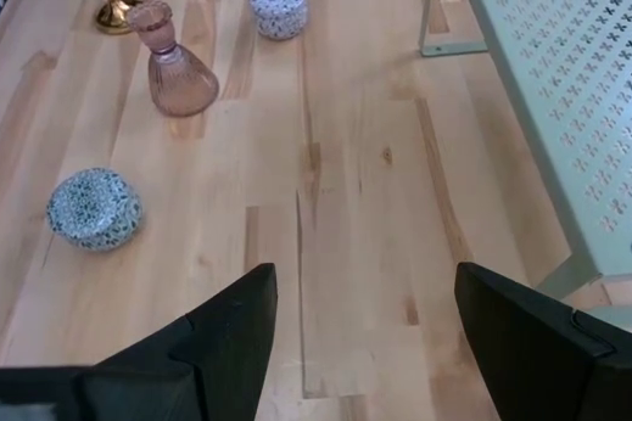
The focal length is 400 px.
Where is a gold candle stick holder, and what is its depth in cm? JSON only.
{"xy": [108, 18], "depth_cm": 46.6}
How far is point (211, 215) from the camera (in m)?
0.339
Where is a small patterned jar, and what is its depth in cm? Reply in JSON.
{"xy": [94, 207], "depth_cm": 29.9}
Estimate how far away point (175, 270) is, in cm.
31.6
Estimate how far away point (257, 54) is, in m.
0.435
